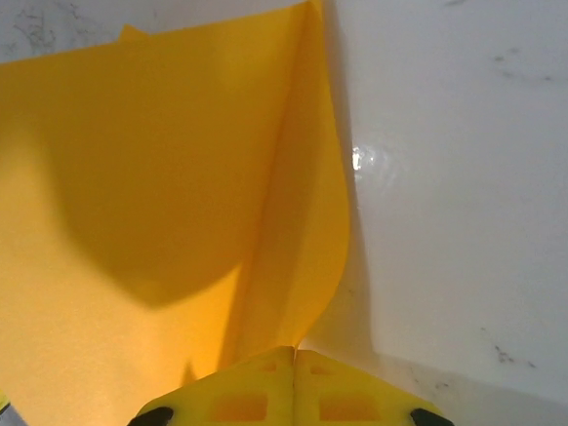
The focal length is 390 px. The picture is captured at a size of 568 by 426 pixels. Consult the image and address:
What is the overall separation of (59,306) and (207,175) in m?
0.04

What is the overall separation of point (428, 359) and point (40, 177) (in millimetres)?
80

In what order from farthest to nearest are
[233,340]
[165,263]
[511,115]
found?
1. [233,340]
2. [165,263]
3. [511,115]

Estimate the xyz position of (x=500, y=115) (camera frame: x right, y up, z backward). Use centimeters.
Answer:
(3.8, 1.7, -6.6)

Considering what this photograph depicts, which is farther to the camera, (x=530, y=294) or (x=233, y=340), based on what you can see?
(x=233, y=340)

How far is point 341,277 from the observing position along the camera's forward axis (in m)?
0.09

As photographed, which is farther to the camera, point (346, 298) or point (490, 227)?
point (346, 298)

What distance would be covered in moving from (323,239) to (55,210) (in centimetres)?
5.4

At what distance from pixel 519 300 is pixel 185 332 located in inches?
2.98

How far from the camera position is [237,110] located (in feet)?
0.28

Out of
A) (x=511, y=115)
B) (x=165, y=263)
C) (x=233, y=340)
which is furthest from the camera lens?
(x=233, y=340)

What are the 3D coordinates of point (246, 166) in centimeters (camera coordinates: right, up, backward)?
(-0.9, 1.1, -9.1)

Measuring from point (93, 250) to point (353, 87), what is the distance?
63 mm

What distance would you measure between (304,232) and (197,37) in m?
0.05

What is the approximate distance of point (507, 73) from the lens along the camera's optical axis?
0.07 metres

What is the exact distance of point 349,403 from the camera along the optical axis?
70 millimetres

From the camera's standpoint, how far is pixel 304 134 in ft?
0.29

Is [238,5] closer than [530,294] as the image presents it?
No

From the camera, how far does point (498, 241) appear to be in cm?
6.8

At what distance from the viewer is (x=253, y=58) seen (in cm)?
8.2

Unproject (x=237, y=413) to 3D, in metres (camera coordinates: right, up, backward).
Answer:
(-0.009, -0.038, -0.071)

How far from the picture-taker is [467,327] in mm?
72

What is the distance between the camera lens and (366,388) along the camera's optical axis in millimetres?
69
